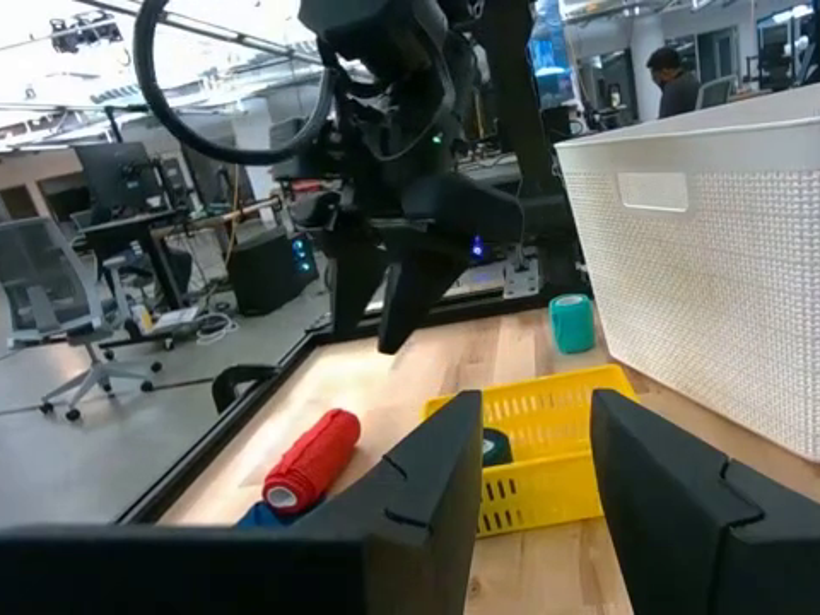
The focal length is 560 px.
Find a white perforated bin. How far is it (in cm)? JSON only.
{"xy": [803, 216], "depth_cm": 28.8}
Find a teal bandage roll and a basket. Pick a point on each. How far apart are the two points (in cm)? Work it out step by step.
Teal bandage roll: pixel (569, 308), depth: about 59.2 cm
Basket: pixel (538, 494), depth: about 33.7 cm
Offset in the image plane: about 12.9 cm
Depth offset = 59.2 - 33.7 = 25.5 cm
Total distance = sqrt(offset in the image plane^2 + depth offset^2) = sqrt(12.9^2 + 25.5^2) = 28.6 cm
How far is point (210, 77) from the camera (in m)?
4.802
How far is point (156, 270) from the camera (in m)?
4.009
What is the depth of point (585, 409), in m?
0.425
